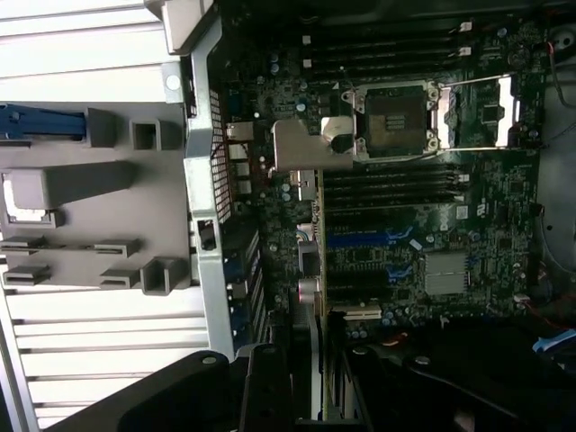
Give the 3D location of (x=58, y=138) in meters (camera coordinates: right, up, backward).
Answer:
(-0.206, 0.075, -0.317)

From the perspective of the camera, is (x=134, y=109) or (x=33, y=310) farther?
(x=33, y=310)

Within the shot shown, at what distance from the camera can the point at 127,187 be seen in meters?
0.39

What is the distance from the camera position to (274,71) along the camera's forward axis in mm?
337

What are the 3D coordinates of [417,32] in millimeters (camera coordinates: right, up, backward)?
(121, 175, -327)

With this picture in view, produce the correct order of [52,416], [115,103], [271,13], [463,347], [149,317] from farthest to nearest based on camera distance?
[52,416] → [149,317] → [115,103] → [463,347] → [271,13]

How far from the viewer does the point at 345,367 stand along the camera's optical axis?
0.341 ft

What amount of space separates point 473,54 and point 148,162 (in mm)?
343

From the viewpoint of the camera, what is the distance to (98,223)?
0.40m

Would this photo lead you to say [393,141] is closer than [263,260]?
Yes

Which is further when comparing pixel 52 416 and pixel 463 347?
pixel 52 416

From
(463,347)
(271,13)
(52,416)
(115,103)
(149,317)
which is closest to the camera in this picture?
(271,13)

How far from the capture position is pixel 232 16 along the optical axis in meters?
0.24

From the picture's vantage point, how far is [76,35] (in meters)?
0.36

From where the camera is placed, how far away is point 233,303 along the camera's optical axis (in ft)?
0.92

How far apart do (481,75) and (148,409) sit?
38.2 centimetres

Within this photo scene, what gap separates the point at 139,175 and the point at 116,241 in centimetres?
7.8

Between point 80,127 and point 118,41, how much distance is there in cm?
10.1

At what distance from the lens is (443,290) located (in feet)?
1.23

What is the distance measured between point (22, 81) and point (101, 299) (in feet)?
0.84

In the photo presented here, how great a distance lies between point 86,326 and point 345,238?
0.33 metres

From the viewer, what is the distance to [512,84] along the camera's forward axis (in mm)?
292

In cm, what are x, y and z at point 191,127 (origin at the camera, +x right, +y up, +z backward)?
(-6.1, 6.0, -22.7)
